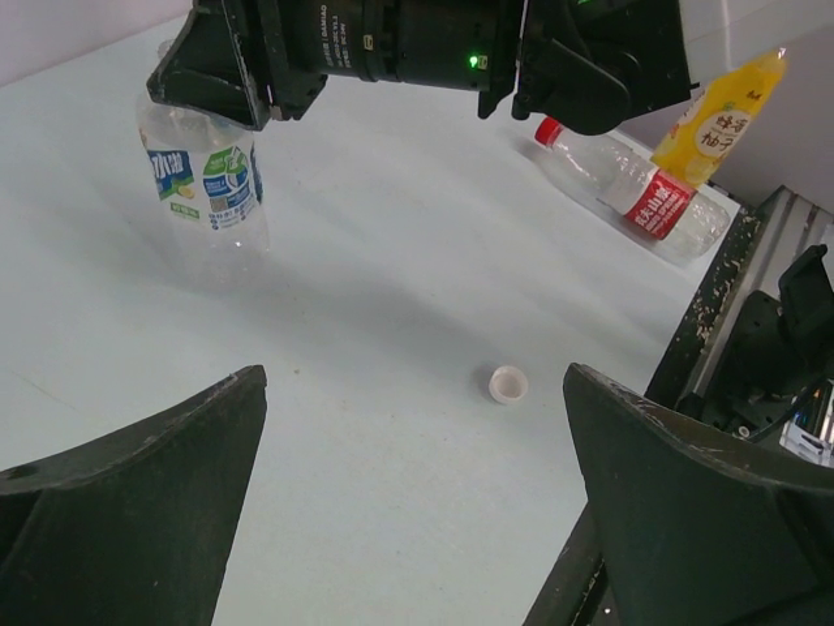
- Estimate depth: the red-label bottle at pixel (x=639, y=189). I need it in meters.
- Somewhere near 0.541 m.
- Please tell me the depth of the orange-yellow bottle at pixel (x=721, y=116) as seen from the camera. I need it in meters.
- That's 0.505 m.
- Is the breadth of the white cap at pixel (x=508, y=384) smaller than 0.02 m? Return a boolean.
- False
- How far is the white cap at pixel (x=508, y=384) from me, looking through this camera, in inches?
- I'd say 17.4 in.
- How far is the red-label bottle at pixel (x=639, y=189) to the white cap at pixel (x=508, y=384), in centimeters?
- Around 26.8 cm.
